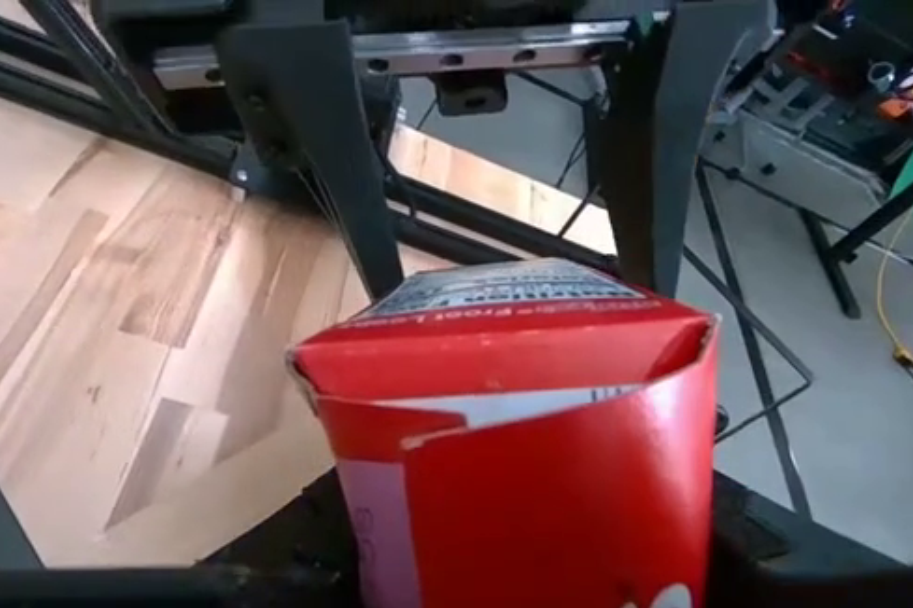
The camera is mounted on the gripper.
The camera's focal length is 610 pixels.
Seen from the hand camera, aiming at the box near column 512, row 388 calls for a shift up.
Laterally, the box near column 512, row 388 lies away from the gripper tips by 5 millimetres left.
